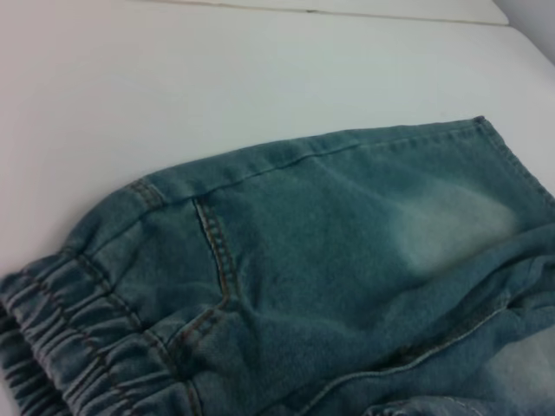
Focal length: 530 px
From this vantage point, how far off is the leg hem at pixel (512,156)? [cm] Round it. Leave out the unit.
55
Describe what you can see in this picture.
A pair of blue denim pants with a gathered elastic waistband lies on a plain white surface. The denim has faded patches, and brownish stitching runs along the pocket. The pants extend past the bottom and right edges of the picture.
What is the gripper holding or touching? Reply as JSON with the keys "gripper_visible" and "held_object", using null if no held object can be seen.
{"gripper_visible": false, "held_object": null}
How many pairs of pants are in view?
One pair
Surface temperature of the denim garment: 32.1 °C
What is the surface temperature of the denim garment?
32.1 °C
